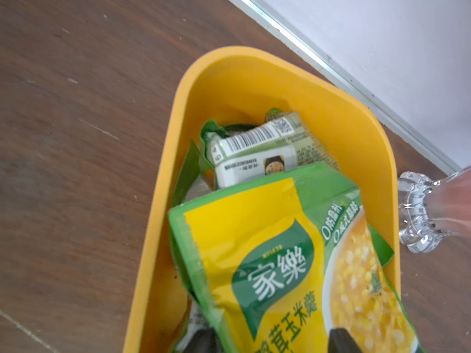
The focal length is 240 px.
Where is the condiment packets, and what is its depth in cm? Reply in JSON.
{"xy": [256, 152], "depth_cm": 12.9}
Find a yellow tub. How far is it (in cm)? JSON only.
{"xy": [244, 85], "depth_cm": 15.9}
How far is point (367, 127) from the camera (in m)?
0.18
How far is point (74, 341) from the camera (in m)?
0.14
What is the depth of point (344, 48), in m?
0.27
